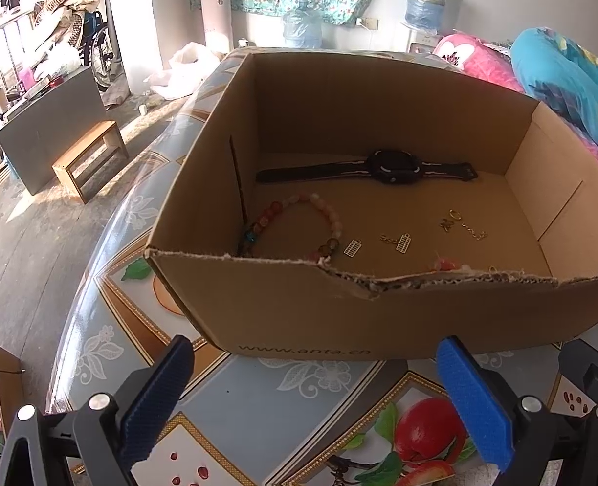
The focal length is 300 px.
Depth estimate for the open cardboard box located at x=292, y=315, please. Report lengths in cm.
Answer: 12.3 centimetres
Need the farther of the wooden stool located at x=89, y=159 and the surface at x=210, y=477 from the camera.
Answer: the wooden stool located at x=89, y=159
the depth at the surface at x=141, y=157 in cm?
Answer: 112.1 centimetres
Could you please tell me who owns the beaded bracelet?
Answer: Sorry, the photo can't show that.
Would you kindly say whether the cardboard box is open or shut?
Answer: The cardboard box is open at the top.
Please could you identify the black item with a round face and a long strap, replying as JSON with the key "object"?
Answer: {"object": "watch"}
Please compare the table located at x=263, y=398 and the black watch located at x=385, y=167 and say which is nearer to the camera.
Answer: the table
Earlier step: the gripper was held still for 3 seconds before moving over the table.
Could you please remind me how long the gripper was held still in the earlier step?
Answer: The gripper was held still for 3 seconds.
